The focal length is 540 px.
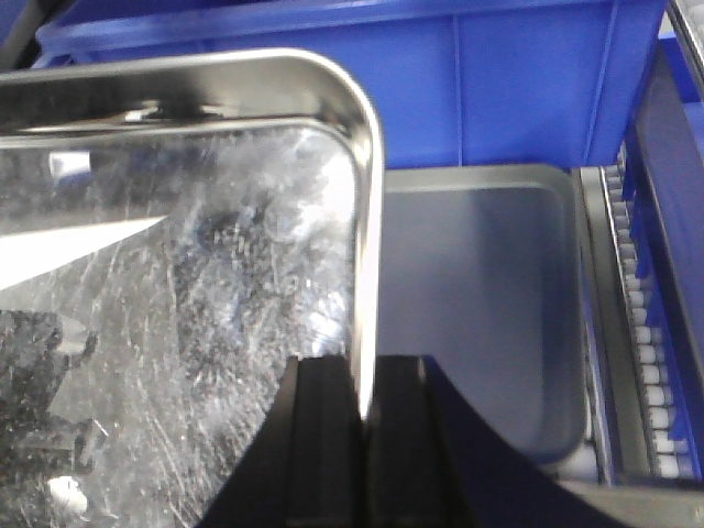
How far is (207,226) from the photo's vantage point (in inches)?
7.19

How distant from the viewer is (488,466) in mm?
78

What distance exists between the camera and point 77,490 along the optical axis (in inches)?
6.74

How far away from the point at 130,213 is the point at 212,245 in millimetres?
38

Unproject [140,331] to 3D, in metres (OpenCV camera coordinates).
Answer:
(-0.070, 0.029, 0.182)

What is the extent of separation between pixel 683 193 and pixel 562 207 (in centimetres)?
9.5

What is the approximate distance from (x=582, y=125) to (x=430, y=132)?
116mm

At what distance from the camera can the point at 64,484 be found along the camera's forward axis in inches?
6.75

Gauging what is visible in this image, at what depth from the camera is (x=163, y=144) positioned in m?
0.202

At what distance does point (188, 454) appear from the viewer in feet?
0.554

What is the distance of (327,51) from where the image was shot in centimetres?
38.1

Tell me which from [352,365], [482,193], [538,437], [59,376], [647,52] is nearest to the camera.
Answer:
[352,365]

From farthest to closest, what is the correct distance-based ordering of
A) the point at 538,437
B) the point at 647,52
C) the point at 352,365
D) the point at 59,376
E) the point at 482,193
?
1. the point at 482,193
2. the point at 647,52
3. the point at 538,437
4. the point at 59,376
5. the point at 352,365

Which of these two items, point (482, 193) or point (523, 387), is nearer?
point (523, 387)

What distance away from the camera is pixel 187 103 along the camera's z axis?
0.197m

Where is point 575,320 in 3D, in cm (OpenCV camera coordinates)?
(14.6, 4.9, 35.7)

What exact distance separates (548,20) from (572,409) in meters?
0.245

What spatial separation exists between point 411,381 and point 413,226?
0.338 meters

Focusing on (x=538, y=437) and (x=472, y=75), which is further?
(x=472, y=75)

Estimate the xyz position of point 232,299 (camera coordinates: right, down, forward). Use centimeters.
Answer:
(-3.8, 1.7, 17.6)

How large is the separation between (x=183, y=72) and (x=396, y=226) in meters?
0.276

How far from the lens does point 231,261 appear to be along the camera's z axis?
0.579 feet
